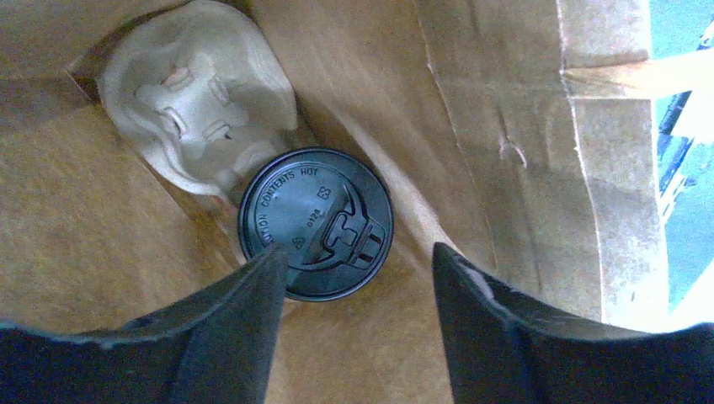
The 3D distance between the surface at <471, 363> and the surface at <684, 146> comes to 24.7 cm.
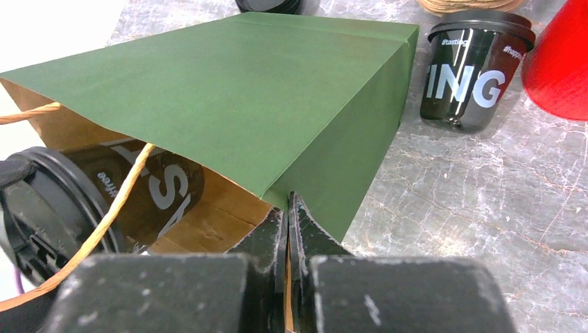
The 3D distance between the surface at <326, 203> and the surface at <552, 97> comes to 25.8 cm.
